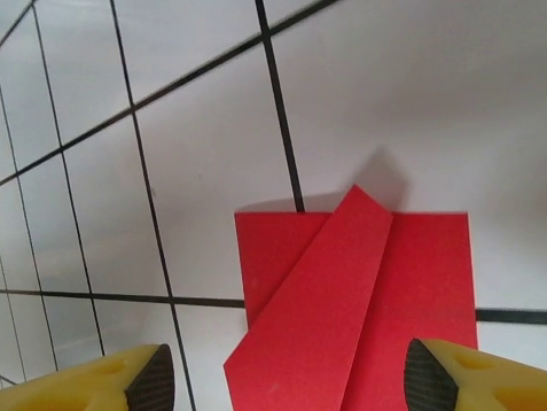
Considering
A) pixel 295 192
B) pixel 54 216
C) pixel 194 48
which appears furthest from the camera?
pixel 54 216

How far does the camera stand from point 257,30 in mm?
164

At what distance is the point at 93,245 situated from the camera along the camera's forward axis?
0.952 feet

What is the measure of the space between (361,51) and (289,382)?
0.122 m

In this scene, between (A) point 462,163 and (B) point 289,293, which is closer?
(A) point 462,163

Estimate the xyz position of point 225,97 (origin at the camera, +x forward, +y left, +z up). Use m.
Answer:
(0.182, 0.019, 0.044)

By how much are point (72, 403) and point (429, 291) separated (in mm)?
99

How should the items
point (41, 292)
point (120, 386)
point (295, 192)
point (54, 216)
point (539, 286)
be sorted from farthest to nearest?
point (41, 292) > point (54, 216) > point (295, 192) > point (539, 286) > point (120, 386)

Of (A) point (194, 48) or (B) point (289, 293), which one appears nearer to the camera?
(B) point (289, 293)

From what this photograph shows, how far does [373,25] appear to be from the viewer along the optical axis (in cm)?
13.2

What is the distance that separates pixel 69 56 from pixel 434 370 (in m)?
0.275

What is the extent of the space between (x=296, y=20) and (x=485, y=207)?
86 mm

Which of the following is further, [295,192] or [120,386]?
[295,192]

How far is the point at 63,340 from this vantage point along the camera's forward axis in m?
0.358

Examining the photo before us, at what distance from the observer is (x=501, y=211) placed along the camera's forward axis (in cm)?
11.6

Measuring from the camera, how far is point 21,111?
346 mm

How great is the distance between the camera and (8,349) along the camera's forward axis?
478 mm

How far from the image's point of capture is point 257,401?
0.612 feet

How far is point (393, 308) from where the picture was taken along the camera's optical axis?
0.467ft

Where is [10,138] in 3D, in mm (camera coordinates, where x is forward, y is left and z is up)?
(372, 216, 55)

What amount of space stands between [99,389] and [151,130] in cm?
16.8

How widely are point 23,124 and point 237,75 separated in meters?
0.247

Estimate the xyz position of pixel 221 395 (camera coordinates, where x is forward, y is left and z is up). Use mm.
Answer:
(217, 25, -90)
